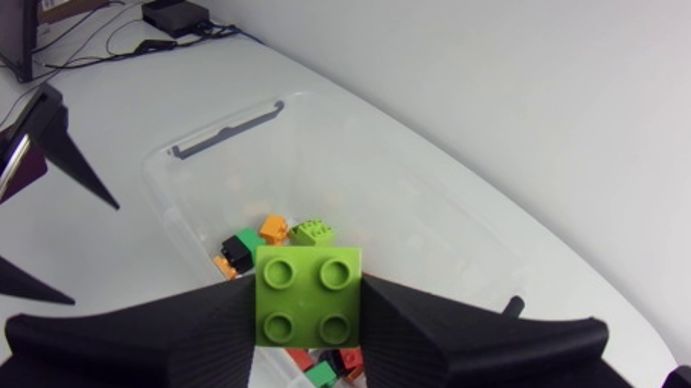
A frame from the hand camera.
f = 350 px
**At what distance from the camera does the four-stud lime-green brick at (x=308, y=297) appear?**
From where the picture was taken, the four-stud lime-green brick at (x=308, y=297) is about 9.6 cm away.

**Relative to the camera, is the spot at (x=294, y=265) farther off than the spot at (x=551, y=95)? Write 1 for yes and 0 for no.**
0

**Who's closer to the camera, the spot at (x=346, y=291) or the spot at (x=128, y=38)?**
In the depth comparison of the spot at (x=346, y=291) and the spot at (x=128, y=38), the closer one is the spot at (x=346, y=291).

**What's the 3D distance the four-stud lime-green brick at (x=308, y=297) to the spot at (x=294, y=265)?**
In the real scene, the four-stud lime-green brick at (x=308, y=297) and the spot at (x=294, y=265) are separated by 1.0 cm, point to point.

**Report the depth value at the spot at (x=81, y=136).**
Seen from the camera, the spot at (x=81, y=136) lies at a depth of 48.9 cm.

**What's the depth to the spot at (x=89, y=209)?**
The depth of the spot at (x=89, y=209) is 39.8 cm.

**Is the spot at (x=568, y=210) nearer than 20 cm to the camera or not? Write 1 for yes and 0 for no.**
0

